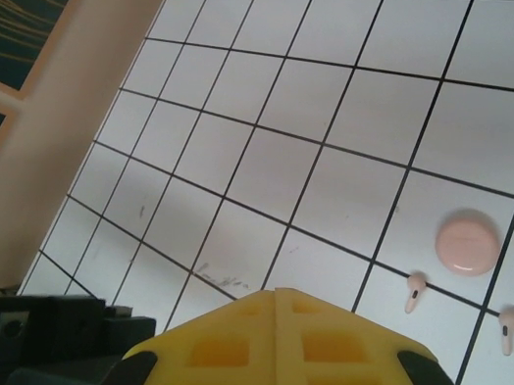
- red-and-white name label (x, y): Not in this picture.
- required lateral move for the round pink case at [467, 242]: Right.
